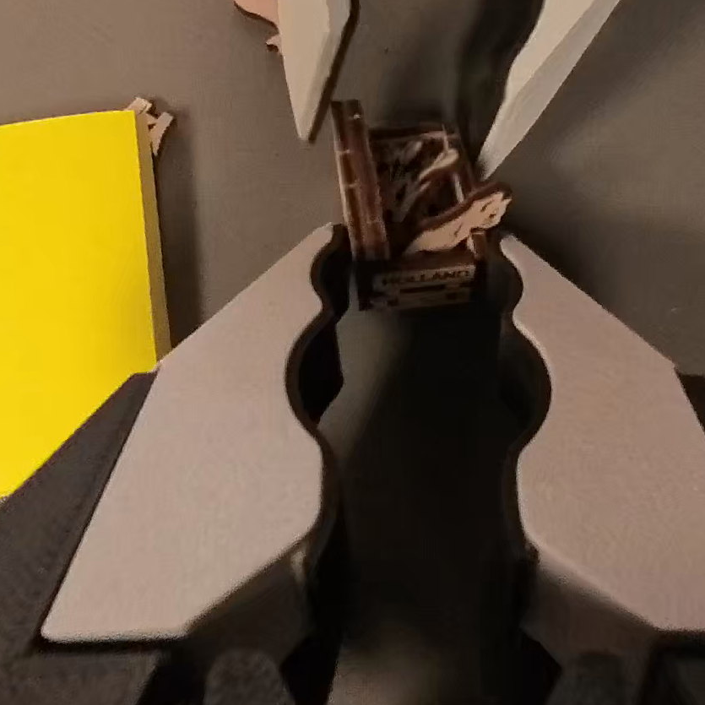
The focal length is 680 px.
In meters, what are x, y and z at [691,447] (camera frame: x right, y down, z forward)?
(0.042, 0.012, 0.080)

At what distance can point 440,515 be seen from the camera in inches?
5.51

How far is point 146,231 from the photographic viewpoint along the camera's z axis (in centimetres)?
14.9

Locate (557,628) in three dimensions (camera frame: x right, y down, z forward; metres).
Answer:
(0.022, 0.029, 0.072)

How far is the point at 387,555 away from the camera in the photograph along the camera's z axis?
139 mm

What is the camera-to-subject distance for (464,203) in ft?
0.404

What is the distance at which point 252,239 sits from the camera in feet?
0.511

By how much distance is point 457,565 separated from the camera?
0.452 ft

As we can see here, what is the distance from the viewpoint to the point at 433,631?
0.135m

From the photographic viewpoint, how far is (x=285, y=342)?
102mm

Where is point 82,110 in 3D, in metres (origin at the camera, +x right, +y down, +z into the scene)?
(-0.062, -0.057, 0.164)

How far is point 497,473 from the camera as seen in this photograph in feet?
0.463
